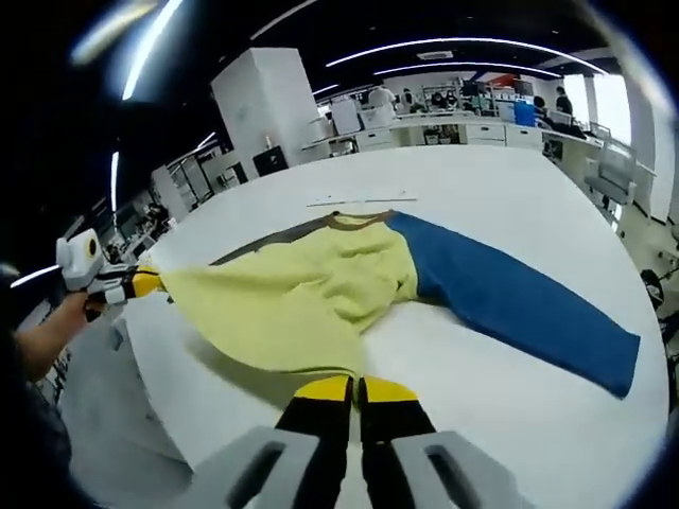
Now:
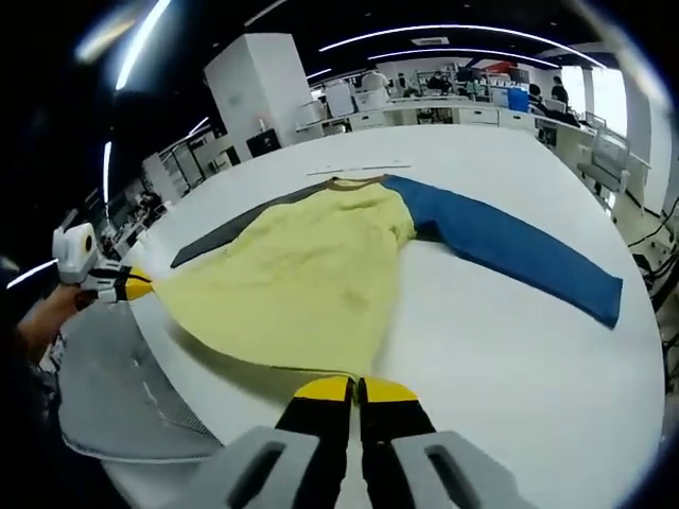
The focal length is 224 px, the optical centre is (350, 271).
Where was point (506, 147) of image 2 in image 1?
[517, 172]
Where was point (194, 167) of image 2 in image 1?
[202, 180]
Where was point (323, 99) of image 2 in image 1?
[329, 115]
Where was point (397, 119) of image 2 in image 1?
[404, 136]
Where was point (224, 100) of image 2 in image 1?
[231, 115]
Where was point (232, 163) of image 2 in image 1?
[240, 181]
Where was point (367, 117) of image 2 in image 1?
[374, 135]
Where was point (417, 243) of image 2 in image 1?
[419, 305]
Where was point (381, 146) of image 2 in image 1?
[386, 173]
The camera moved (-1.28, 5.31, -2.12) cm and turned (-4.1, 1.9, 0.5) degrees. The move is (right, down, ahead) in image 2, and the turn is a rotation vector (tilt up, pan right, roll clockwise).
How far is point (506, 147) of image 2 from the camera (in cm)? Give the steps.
Match in image 1: (517, 172)
Lens distortion: too large to triangulate
Depth ≈ 44.8 cm
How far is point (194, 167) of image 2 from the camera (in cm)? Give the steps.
Match in image 1: (202, 180)
Lens distortion: too large to triangulate
Depth ≈ 466.1 cm
